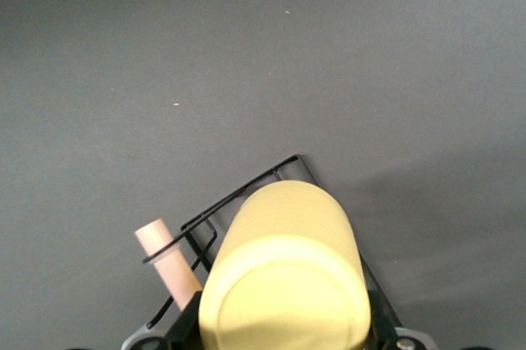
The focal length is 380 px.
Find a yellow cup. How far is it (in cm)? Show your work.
Pixel: (284, 313)
Opposite edges: (214, 263), (368, 326)
Size in pixels = sqrt((368 - 214)^2 + (326 - 263)^2) = 166 px
Actual size: about 5.8 cm
Depth = focal length * actual size / size in pixels = 380 * 5.8 / 166 = 13.3 cm
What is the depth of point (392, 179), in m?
0.34
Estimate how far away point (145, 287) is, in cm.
36.4
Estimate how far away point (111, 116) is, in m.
0.35
